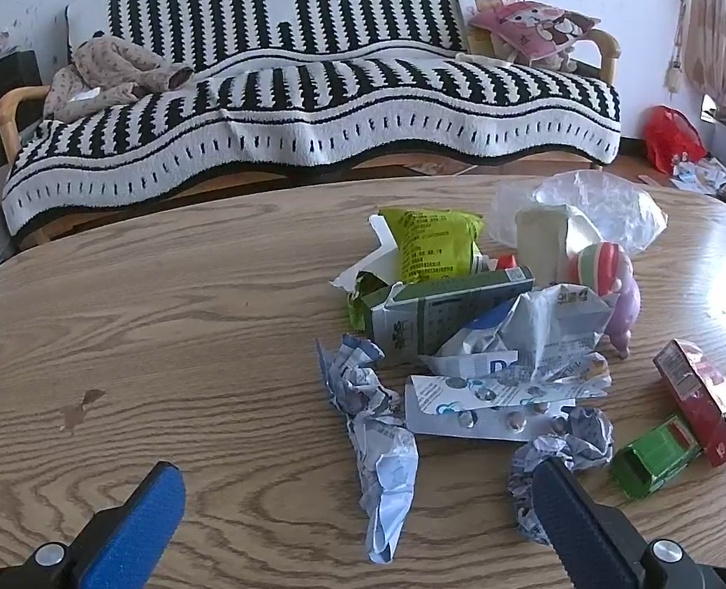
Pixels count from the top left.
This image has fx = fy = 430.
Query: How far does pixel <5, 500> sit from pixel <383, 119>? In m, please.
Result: 0.931 m
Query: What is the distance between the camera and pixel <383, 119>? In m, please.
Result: 0.902 m
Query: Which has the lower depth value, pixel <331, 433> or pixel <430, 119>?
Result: pixel <331, 433>
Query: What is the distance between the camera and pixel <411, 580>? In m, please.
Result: 0.167 m
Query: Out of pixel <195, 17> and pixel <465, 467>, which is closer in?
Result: pixel <465, 467>
